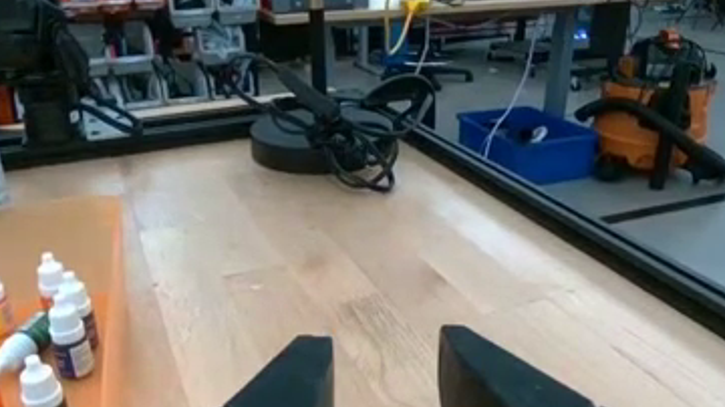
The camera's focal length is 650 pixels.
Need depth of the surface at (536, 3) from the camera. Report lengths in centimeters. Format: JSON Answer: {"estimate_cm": 259.2}
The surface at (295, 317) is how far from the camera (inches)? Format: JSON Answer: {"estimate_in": 15.7}
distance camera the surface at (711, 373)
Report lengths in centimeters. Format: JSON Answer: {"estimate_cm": 34.9}
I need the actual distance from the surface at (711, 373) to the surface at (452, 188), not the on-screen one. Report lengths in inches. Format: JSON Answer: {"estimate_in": 11.4}
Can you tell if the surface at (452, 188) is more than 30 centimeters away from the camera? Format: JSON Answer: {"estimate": true}
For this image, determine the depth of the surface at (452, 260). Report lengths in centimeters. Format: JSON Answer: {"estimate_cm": 46.8}
